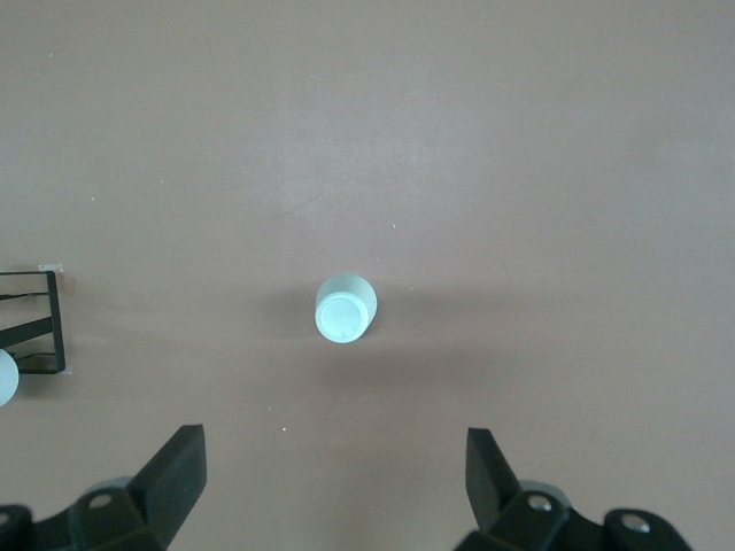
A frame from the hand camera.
Could you work out the distance between the point at column 445, row 226 and the point at column 293, row 379?
A. 270 mm
B. 183 mm
A
What depth does the camera see the point at column 445, row 226 at?
A. 926 mm
B. 538 mm
C. 313 mm
B
How far off is the point at column 26, row 126 from whoever took this picture?
A. 284 mm
B. 527 mm
C. 978 mm
B
What is the distance between the camera and the point at column 488, row 68?
A. 513 mm
B. 289 mm
A
Depth reading at the point at column 293, row 379?
A. 566 mm
B. 299 mm
A
Please tell me the depth of the point at column 555, row 69 as seen from the camera.
A. 1487 mm
B. 512 mm
C. 872 mm
D. 2535 mm
B
